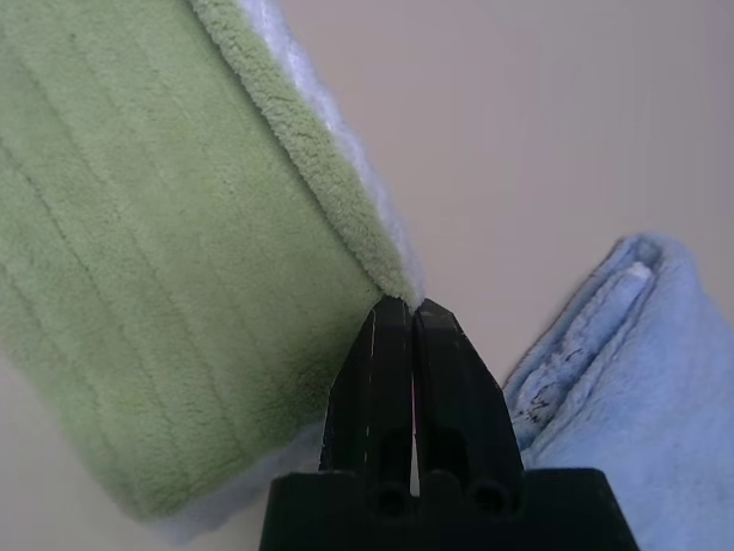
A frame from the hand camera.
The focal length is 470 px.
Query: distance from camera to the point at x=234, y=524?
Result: ~13.1 centimetres.
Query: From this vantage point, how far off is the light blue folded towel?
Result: ~16.2 centimetres.
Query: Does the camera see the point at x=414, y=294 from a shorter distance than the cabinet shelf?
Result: I can't tell, because I don't see any cabinet shelf.
